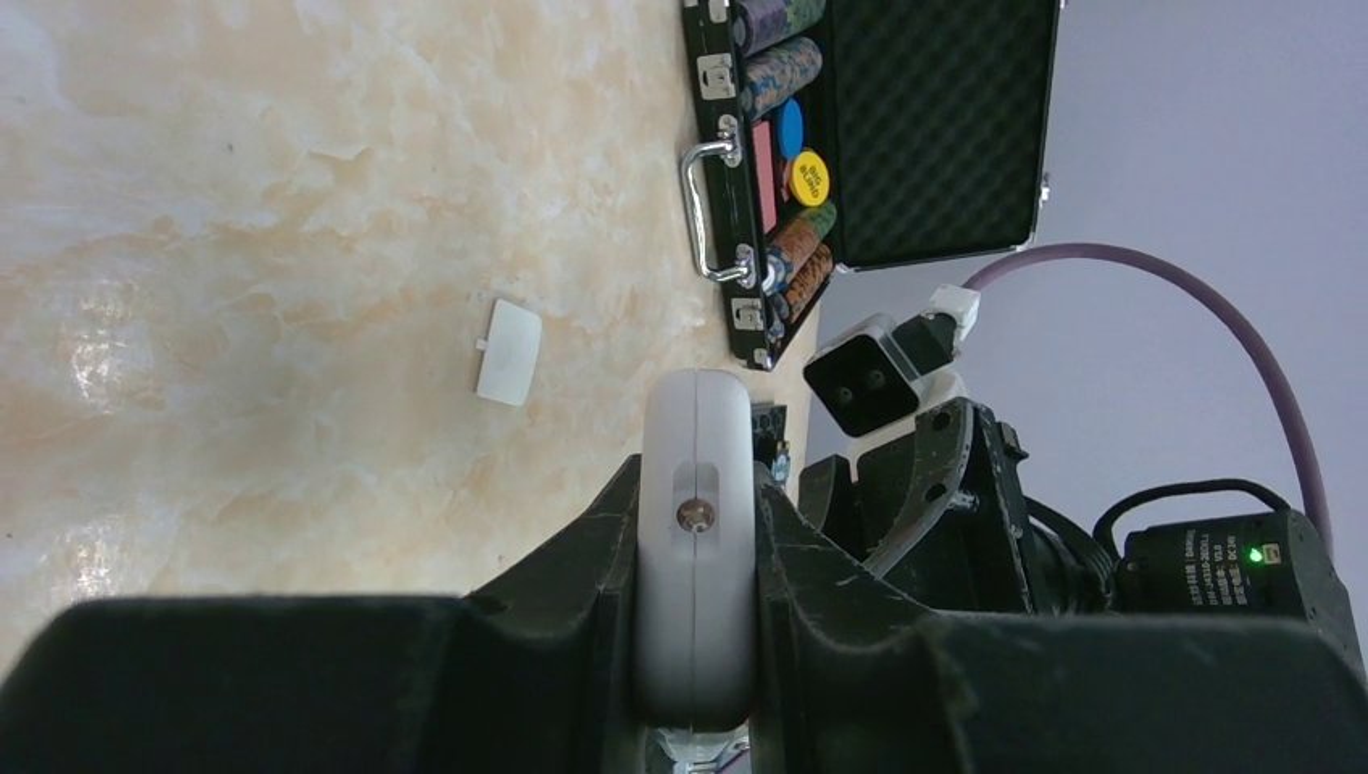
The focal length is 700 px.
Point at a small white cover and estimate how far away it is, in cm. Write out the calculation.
Pixel: (510, 349)
Opposite edges: (494, 400), (518, 304)
Span in the image = √((518 − 494)² + (400 − 304)²) = 99 px
Physical span ≈ 5.0 cm
Distance from the camera = focal length × physical span / span in the image = 700 × 5.0 / 99 = 35.4 cm
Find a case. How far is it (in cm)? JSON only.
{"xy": [936, 131], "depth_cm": 68.0}
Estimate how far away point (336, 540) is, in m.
0.27
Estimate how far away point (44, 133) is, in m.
0.18
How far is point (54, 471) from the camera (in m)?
0.19
